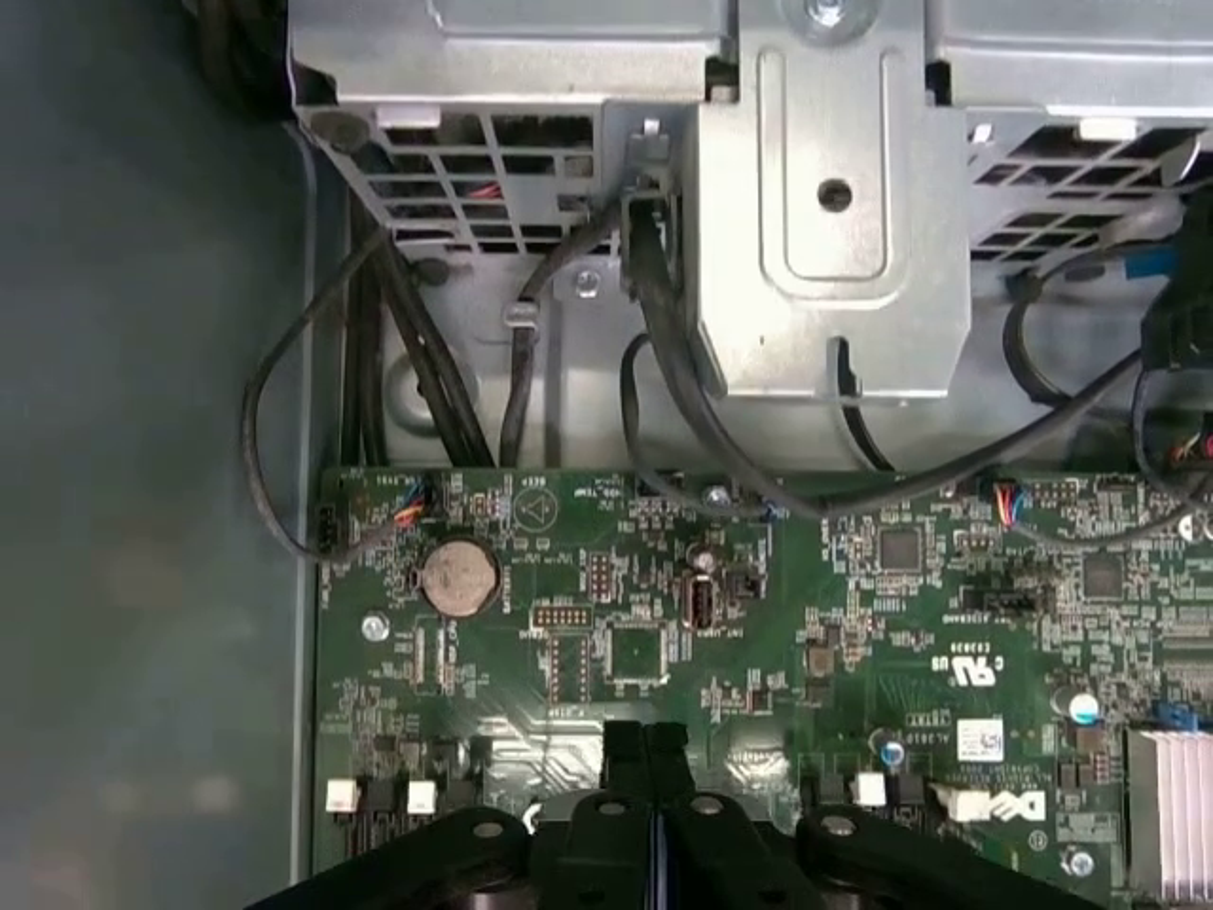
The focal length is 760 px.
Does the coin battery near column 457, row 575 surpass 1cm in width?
yes
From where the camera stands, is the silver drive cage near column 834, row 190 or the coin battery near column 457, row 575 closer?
the silver drive cage
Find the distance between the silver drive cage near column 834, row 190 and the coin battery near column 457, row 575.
13.2cm
